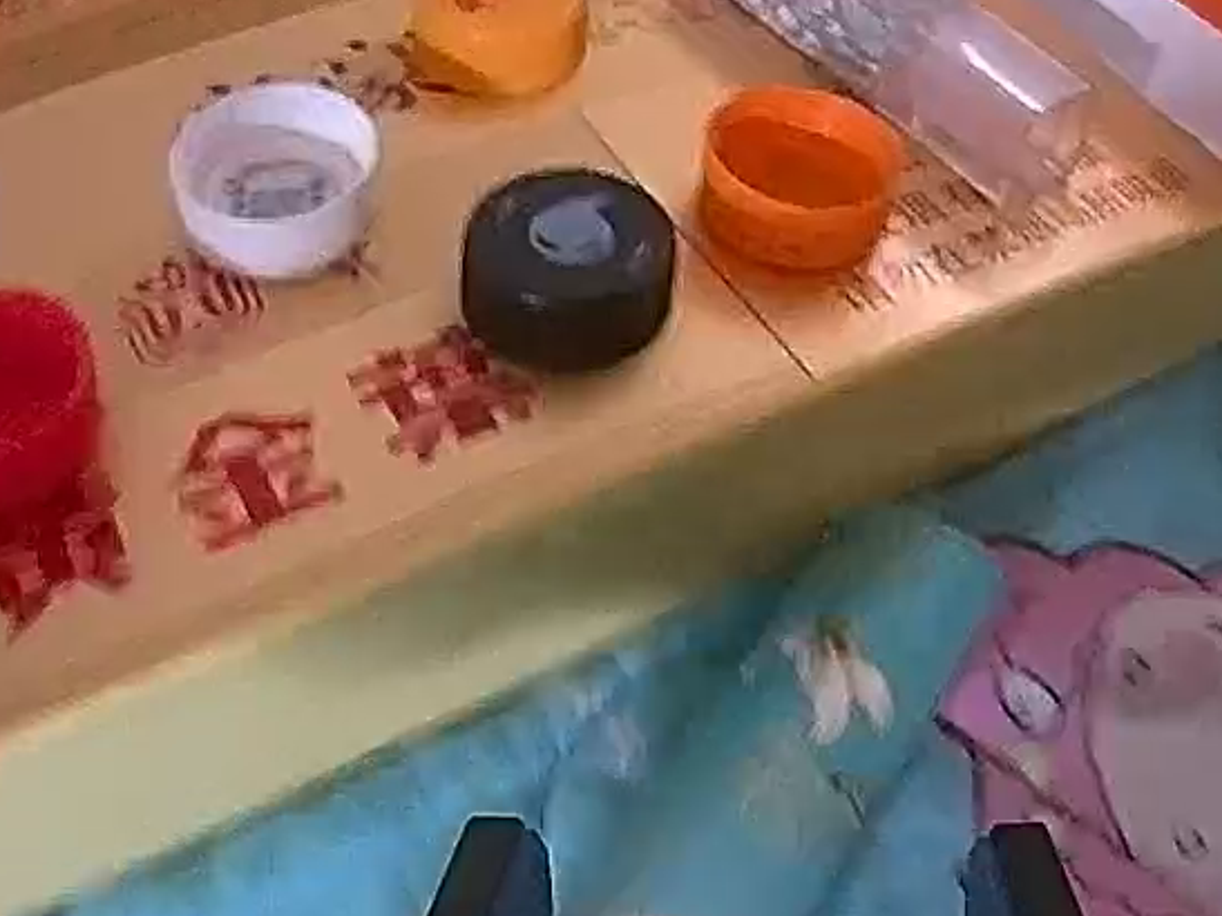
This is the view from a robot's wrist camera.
If the camera were centred on the orange cap at column 798, row 164 and should pan to centre the white cap at column 278, row 164, which pan direction would be an error, left or right? Answer in JSON.
Answer:
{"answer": "right"}
If I tell a helper to swap the orange cap at column 798, row 164 with the white cap at column 278, row 164, in which direction would they carry the white cap at column 278, row 164 across the image, right or left? Answer in JSON.
Answer:
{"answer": "right"}
